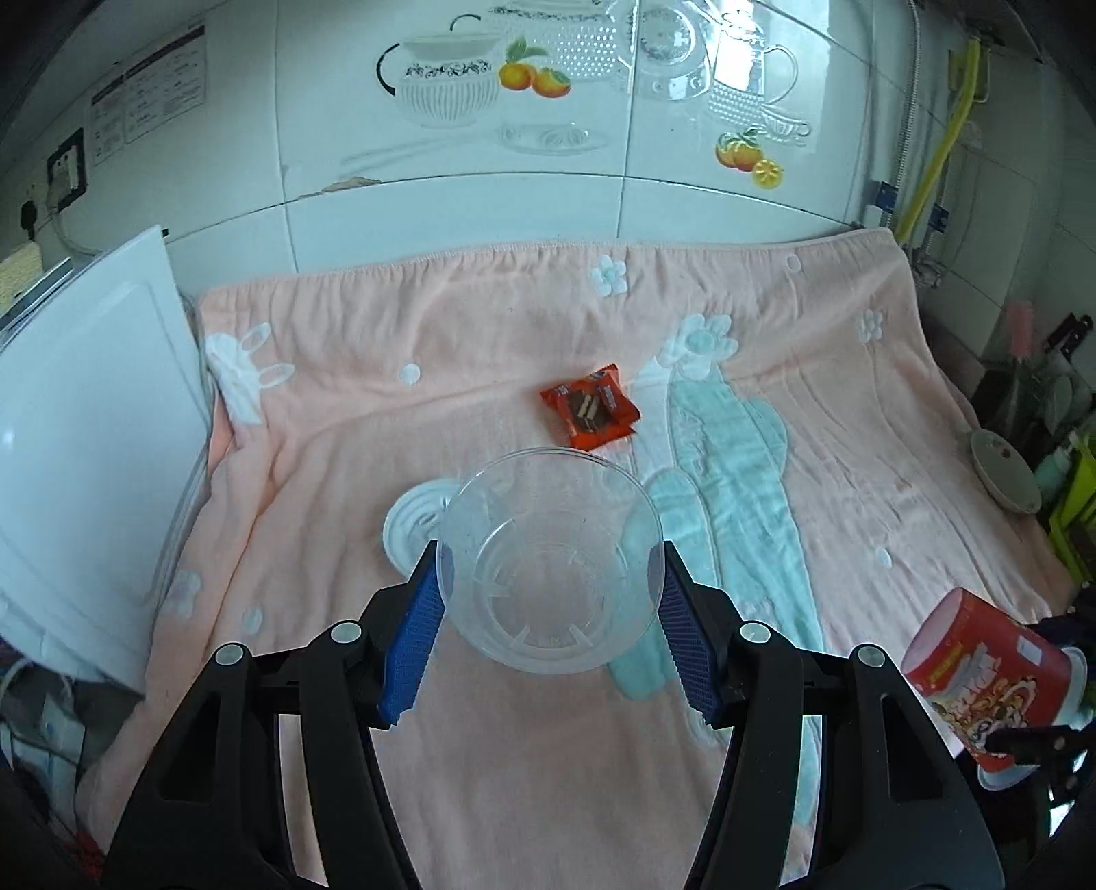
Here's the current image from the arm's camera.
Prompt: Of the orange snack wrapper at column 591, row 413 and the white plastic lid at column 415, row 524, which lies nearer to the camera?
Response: The white plastic lid

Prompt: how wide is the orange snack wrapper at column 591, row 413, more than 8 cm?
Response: No

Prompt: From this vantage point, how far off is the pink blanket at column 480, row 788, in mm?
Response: 176 mm

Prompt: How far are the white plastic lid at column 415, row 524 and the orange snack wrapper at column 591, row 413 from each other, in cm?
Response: 18.5 cm

